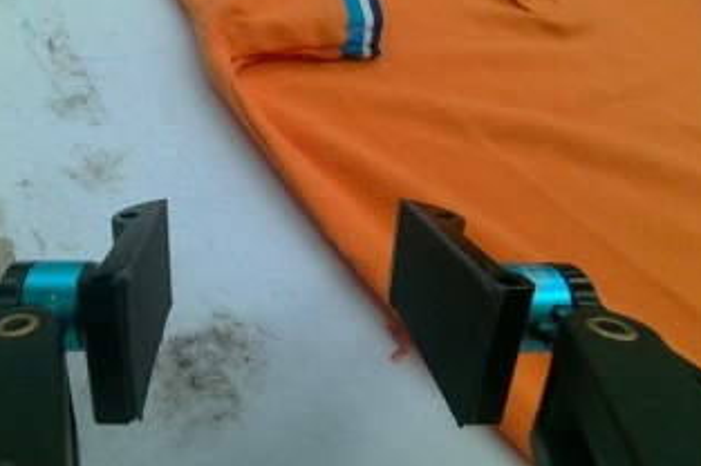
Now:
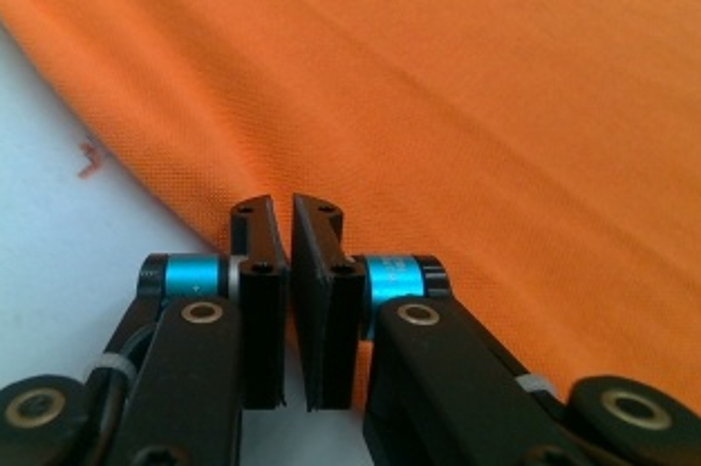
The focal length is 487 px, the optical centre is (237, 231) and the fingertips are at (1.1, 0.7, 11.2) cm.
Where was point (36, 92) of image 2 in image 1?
[336, 263]
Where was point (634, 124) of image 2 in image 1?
out of view
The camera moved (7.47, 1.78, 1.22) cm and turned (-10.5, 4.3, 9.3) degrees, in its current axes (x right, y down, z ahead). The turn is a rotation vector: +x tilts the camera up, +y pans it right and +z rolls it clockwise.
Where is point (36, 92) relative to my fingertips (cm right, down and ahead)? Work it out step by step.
In image 1: (336, 263)
Lens distortion: small
Without the rotation = (336, 263) rotated by (10.5, -4.3, -9.3) degrees = (296, 160)
Parallax in x = 296 - 36 = 260 px
Pixels from centre = 296 - 237 = 59 px
Depth = (focal length * move right - pixels from centre * move ahead) / parallax = (487 * 7.47 - 59 * 1.22) / 260 = (3637.89 - 71.98) / 260 = 3565.91 / 260 = 13.7 cm
Right of the camera = (x - centre x) * depth / focal length = (36 - 237) * 13.7 / 487 = -5.7 cm
Down from the camera = (y - centre y) * depth / focal length = (92 - 231) * 13.7 / 487 = -3.9 cm
Offset = (right, down, depth) - fingertips = (-5.7, -3.9, 13.7) - (1.1, 0.7, 11.2) = (-6.8, -4.6, 2.5) cm
Between the fingers? no
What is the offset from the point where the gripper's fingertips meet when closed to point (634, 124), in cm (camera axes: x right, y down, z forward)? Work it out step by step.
In image 1: out of view, so can't triangulate
Depth by eye ≈ 15.0 cm
Right of the camera ≈ 12.4 cm
Down from the camera ≈ -3.3 cm
Offset = (right, down, depth) - fingertips = (12.4, -3.3, 15.0) - (1.1, 0.7, 11.2) = (11.3, -4.0, 3.8) cm
Between the fingers? no
